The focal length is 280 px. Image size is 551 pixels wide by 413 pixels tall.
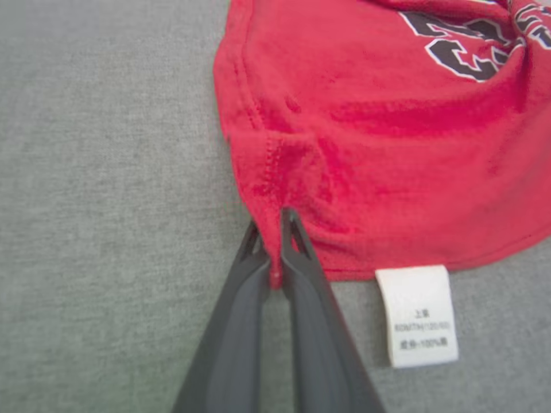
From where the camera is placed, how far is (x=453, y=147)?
13.4cm

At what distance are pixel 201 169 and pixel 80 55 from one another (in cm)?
10.4

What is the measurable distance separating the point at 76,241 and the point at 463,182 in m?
0.161

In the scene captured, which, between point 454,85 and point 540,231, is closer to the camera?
point 540,231

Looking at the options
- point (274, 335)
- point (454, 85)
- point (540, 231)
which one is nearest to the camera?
point (274, 335)

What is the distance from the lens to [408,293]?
0.317ft

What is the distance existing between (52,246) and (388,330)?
119 millimetres

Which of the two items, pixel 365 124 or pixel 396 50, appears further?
pixel 396 50

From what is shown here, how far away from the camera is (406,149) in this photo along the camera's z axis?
129mm

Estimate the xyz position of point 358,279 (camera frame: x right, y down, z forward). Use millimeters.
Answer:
(32, 28, 107)

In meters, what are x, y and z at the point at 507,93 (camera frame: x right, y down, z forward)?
(0.134, -0.066, 0.153)

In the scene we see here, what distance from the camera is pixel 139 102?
132 mm

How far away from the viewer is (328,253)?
10.6 centimetres

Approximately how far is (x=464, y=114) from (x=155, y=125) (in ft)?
0.519

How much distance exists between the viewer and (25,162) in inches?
4.39

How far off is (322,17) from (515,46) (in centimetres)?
12.7

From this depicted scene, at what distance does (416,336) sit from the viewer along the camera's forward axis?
9.1 cm

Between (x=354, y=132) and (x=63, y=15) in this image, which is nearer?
(x=354, y=132)

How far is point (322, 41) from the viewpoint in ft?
0.545

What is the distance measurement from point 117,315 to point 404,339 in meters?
0.094

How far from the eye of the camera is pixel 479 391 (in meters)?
0.090

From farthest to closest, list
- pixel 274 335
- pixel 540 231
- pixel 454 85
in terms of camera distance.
pixel 454 85
pixel 540 231
pixel 274 335

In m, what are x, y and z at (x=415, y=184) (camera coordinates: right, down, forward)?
(0.062, -0.009, 0.122)
